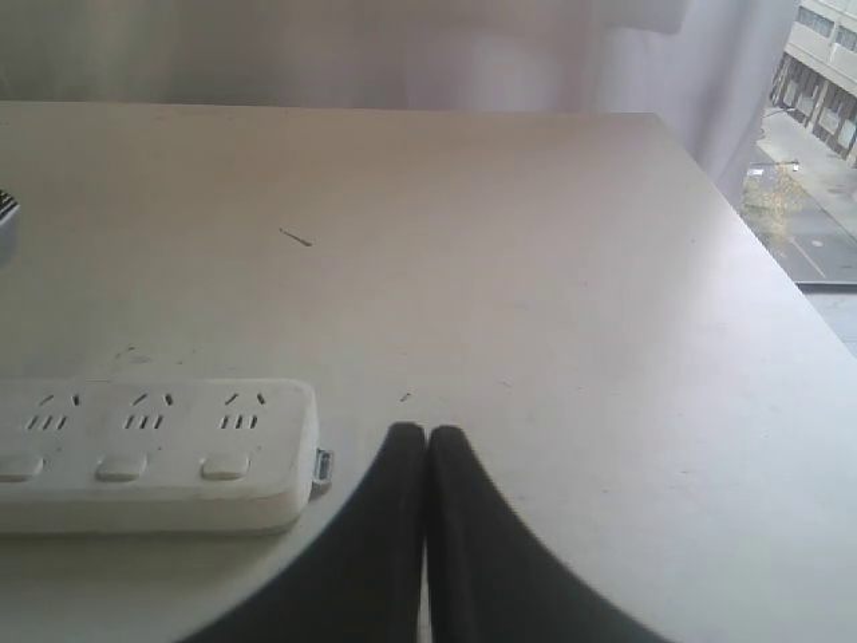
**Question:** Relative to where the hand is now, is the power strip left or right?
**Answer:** left

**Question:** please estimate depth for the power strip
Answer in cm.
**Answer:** 24.9

